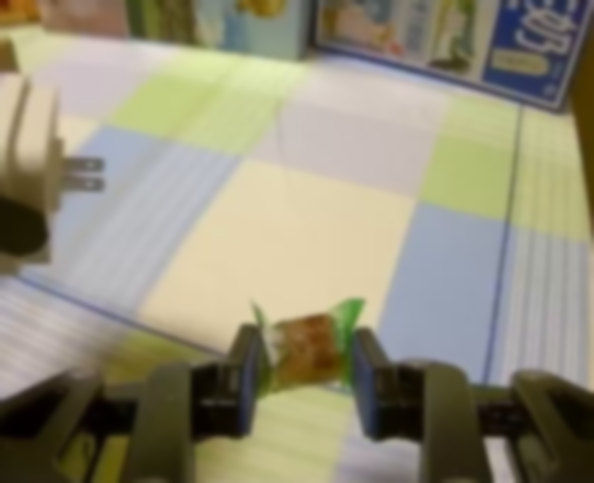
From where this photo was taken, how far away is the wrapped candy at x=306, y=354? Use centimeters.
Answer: 14.1cm
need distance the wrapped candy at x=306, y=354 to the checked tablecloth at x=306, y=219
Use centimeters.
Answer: 25.8cm
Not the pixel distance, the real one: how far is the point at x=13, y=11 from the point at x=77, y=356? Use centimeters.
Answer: 52.6cm
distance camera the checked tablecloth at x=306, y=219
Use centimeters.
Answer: 39.5cm
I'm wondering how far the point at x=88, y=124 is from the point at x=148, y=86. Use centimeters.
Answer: 8.0cm
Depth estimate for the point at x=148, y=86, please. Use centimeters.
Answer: 50.9cm
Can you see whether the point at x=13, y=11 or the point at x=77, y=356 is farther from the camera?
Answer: the point at x=13, y=11
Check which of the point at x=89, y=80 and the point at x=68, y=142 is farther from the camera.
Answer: the point at x=89, y=80
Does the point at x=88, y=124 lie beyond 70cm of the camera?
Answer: no
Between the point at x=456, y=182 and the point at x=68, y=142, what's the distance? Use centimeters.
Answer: 34.7cm
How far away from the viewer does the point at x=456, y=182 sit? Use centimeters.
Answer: 42.9cm
